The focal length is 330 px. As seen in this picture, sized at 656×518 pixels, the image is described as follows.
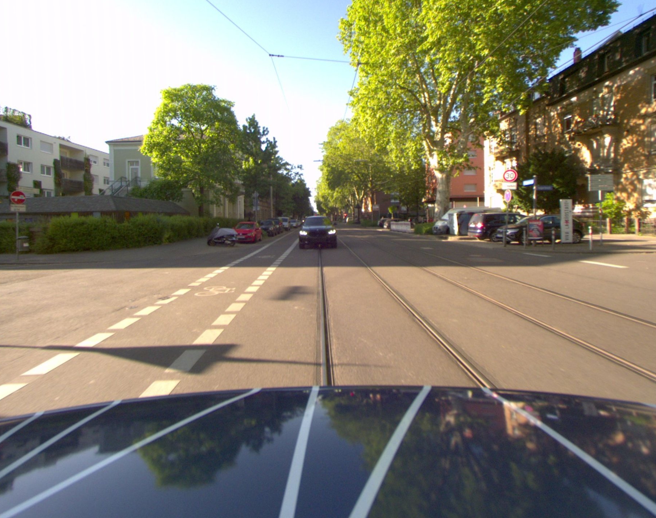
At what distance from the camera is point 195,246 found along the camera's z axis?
64.2ft

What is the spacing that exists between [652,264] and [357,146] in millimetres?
51264

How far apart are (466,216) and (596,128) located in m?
13.5

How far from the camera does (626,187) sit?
2439cm

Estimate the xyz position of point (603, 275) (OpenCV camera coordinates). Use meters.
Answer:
(7.28, 0.40, 9.13)

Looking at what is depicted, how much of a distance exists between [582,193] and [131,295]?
34104mm

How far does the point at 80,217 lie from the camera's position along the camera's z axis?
56.5 ft

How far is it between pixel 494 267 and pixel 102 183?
54.7 m

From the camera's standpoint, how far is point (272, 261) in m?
13.0

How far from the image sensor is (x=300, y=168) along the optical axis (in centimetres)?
6974

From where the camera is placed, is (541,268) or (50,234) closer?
(541,268)

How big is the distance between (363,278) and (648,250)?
1288cm

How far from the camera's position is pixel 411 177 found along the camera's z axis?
5503cm

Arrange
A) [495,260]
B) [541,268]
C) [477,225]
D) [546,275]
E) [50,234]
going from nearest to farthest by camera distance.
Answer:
[546,275], [541,268], [495,260], [50,234], [477,225]

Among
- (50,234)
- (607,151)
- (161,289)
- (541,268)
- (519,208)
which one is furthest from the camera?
(519,208)

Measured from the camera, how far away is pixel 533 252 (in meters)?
14.6

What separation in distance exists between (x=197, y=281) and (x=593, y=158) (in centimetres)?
3223

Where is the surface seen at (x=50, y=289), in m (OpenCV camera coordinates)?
(-7.25, 0.77, 8.48)

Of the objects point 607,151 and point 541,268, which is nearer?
point 541,268

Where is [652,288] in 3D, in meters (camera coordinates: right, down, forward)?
(7.05, 0.59, 7.58)

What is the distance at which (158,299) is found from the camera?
7181mm

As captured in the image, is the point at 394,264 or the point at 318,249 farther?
the point at 318,249

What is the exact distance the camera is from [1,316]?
620 cm
